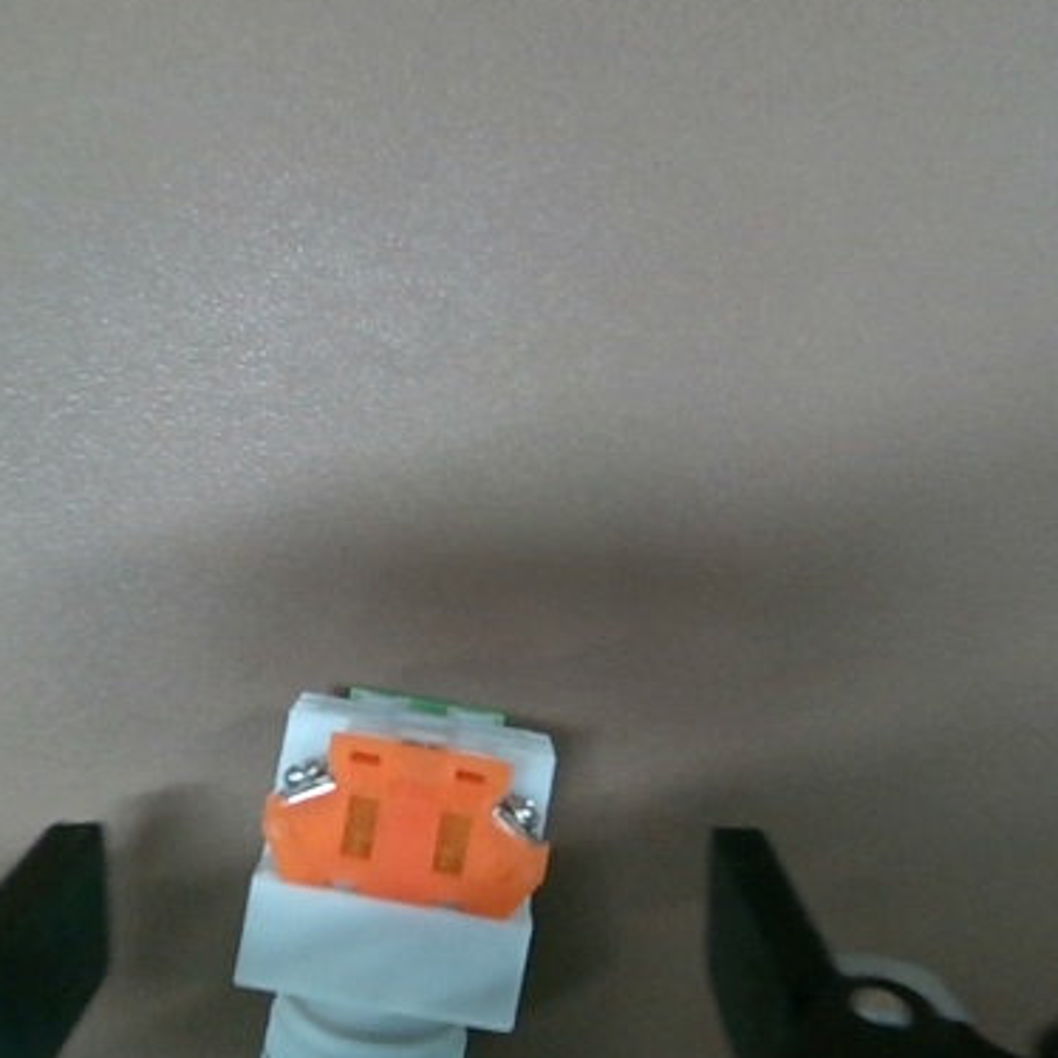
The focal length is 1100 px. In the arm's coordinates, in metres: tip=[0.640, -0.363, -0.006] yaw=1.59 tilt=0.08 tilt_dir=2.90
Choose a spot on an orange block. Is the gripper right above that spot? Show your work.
Orange block: pixel (397, 878)
Spot straight below the gripper: (409, 859)
Offset right in the picture ~ -0.001 m
Offset up in the picture ~ 0.006 m
Picture right, in the arm's axes = (cos(yaw), sin(yaw)) = (cos(1.59), sin(1.59)) = (-0.019, 1.000)
Picture up, in the arm's axes = (-sin(yaw), cos(yaw)) = (-1.000, -0.019)
Move = offset right * picture right + offset up * picture up = -0.001 * (-0.019, 1.000) + 0.006 * (-1.000, -0.019) = (-0.006, -0.001) m
Goal = tip + move = (0.640, -0.363) + (-0.006, -0.001) = (0.634, -0.364) m
Length of the move = sqrt((-0.006)**2 + (-0.001)**2) = 0.006 m
Lined up (within 0.02 m)? 0.006 < 0.02, so yes
